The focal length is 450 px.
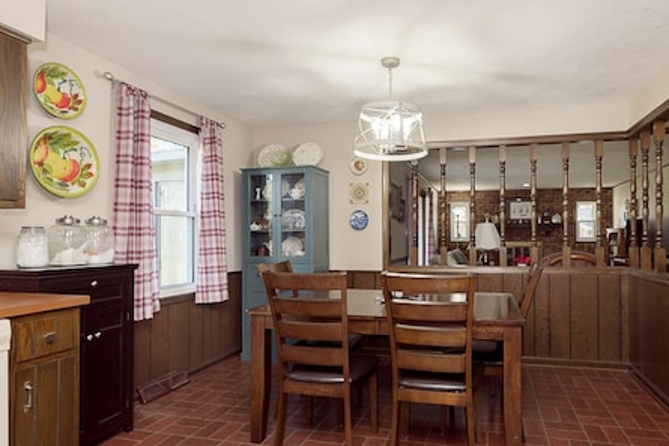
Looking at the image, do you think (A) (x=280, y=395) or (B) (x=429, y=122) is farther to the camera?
(B) (x=429, y=122)

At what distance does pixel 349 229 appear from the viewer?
473 cm

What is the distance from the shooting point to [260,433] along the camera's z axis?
264cm

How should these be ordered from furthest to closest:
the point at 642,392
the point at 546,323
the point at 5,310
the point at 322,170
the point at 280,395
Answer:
the point at 322,170 → the point at 546,323 → the point at 642,392 → the point at 280,395 → the point at 5,310

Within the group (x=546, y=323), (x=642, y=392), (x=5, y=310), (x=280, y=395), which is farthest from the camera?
(x=546, y=323)

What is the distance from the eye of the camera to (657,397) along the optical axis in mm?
2950

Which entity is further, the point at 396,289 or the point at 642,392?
the point at 642,392

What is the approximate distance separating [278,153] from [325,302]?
279 cm

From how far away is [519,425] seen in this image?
2.15 metres

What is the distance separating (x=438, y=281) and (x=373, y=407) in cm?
113

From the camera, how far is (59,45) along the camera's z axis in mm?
2921

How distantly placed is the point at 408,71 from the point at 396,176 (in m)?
2.58

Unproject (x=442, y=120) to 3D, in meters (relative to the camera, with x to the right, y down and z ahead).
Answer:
(1.10, -1.02, 4.42)

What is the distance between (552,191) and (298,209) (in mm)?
7998

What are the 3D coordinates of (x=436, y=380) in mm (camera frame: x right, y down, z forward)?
(513, 779, 2186)

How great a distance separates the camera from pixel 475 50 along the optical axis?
283cm

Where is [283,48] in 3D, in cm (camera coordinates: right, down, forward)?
(-31, -112, 296)

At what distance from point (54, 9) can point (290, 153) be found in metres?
2.43

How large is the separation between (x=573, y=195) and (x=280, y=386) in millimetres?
9715

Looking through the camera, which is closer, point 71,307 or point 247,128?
point 71,307

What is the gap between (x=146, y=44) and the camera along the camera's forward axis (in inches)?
118

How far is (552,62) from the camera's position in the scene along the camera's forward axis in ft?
9.72

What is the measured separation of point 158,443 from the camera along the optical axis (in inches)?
106
